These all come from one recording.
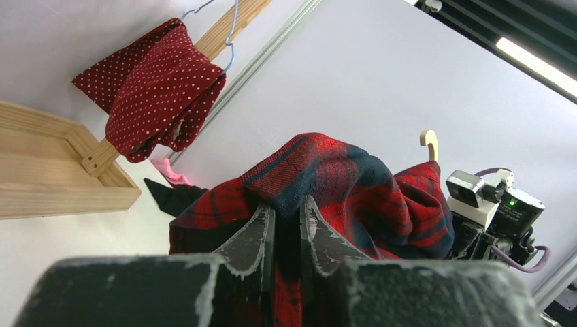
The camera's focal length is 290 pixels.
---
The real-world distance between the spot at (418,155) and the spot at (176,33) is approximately 0.682 metres.
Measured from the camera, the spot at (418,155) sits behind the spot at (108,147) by 0.215 metres.
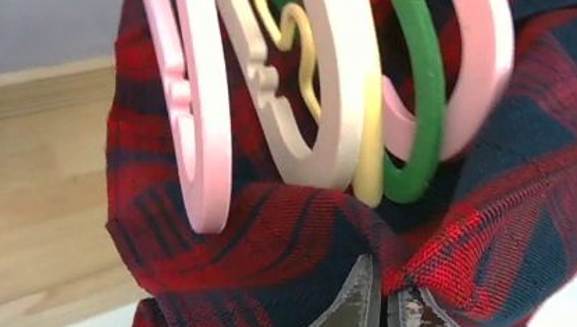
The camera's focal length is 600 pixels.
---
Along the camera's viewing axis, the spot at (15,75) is 0.619 metres out.
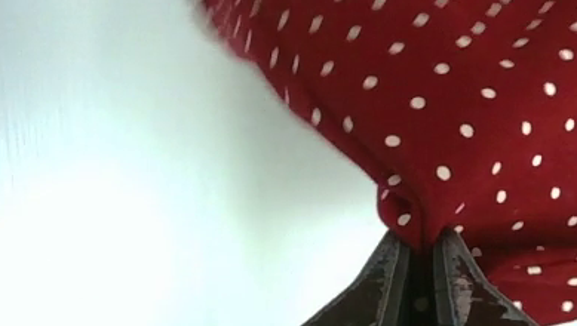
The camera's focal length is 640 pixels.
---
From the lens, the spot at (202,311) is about 0.330 metres away.
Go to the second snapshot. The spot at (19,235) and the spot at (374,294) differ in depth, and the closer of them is the spot at (374,294).
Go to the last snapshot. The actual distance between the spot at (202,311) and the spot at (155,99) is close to 0.106 metres.
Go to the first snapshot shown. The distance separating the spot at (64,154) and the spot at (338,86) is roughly 0.722 metres.
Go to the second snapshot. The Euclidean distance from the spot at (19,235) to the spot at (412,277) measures 0.520 metres.
